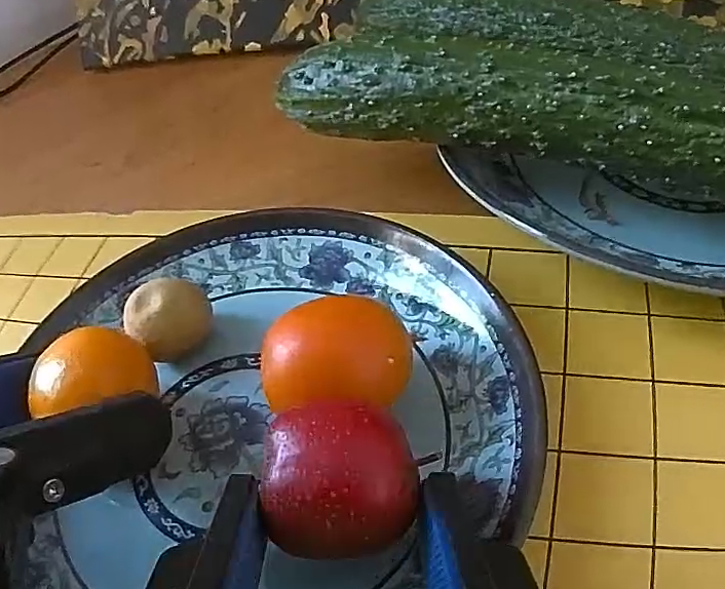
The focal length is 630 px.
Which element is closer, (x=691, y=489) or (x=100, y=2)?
(x=691, y=489)

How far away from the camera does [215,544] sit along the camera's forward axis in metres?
0.095

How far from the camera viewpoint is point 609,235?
177 millimetres

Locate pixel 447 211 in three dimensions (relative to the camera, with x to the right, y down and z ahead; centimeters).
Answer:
(2.9, -2.8, 21.2)

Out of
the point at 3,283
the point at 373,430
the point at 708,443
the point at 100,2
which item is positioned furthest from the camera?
the point at 100,2

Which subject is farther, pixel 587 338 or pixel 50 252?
pixel 50 252

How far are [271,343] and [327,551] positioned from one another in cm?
4.8

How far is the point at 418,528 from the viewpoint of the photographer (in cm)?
11.8

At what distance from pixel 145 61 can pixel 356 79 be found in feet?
0.764

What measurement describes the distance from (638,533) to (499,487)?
0.035 m

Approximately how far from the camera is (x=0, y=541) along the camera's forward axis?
0.074 metres

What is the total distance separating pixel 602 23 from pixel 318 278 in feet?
0.393

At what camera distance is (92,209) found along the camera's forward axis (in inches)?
10.06

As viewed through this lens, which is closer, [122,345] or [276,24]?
[122,345]

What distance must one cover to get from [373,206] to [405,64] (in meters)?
0.058

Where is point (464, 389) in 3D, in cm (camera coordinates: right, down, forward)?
(2.5, 2.3, 15.0)

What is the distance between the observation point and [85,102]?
1.113 feet

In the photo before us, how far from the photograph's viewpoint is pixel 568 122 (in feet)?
0.526

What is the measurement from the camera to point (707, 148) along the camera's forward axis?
0.470 ft

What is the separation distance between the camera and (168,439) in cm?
14.1

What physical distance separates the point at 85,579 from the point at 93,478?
0.112 feet

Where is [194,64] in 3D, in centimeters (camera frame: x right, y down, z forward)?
(-9.6, -13.4, 34.0)

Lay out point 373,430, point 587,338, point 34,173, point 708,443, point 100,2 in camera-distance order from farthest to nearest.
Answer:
point 100,2 > point 34,173 > point 587,338 > point 708,443 > point 373,430
